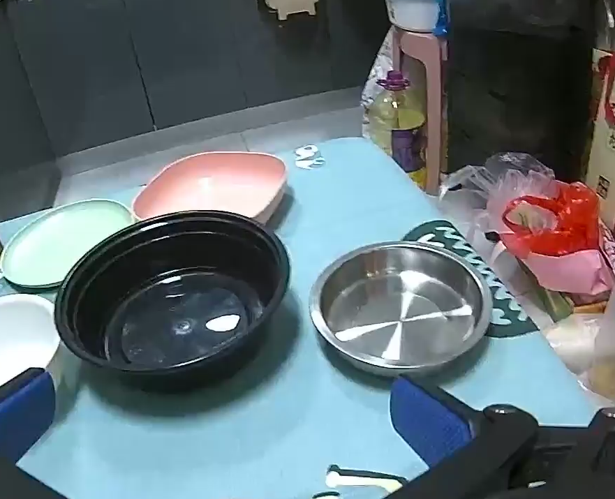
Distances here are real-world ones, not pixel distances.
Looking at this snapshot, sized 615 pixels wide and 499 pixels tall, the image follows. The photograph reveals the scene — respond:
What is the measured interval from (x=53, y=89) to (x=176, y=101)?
0.466 m

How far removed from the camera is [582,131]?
1.146m

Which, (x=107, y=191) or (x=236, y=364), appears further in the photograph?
(x=107, y=191)

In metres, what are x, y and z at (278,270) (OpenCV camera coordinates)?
(-0.020, 0.015, 0.372)

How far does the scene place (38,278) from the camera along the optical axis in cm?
46.4

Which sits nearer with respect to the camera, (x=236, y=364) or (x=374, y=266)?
(x=236, y=364)

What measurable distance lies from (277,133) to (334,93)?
0.287m

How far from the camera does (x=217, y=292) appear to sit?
0.427m

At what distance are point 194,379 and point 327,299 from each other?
4.51 inches

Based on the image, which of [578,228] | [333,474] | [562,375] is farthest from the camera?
[578,228]

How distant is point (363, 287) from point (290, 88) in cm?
164.9

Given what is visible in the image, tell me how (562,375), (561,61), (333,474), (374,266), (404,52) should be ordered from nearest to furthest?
1. (333,474)
2. (562,375)
3. (374,266)
4. (561,61)
5. (404,52)

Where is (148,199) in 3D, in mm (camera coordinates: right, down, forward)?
(-164, -52, 518)

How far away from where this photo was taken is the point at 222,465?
0.297m

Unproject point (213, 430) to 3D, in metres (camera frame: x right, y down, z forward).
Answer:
(-0.058, 0.118, 0.319)

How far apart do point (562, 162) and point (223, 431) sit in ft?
3.824

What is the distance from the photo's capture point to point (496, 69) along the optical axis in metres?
1.092

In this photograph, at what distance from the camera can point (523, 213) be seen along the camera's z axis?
1.032 m

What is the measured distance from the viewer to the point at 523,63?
1042 millimetres

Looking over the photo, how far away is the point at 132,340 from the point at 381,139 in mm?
1219

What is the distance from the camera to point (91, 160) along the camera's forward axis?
6.078 feet

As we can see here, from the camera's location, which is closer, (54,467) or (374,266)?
(54,467)

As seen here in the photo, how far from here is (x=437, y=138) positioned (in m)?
1.419
